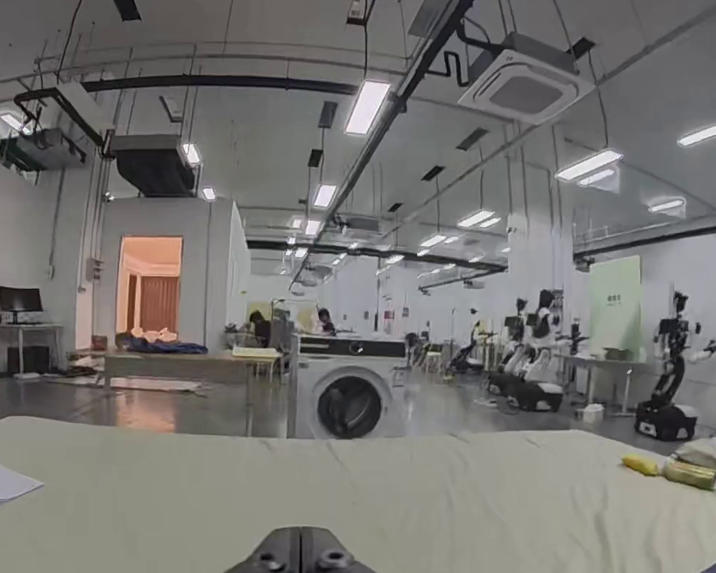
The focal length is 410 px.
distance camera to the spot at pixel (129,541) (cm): 41
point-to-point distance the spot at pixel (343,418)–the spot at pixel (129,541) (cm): 179
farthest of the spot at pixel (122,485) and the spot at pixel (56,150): spot at pixel (56,150)
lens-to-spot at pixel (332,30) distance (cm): 546
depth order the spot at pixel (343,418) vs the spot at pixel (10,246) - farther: spot at pixel (10,246)
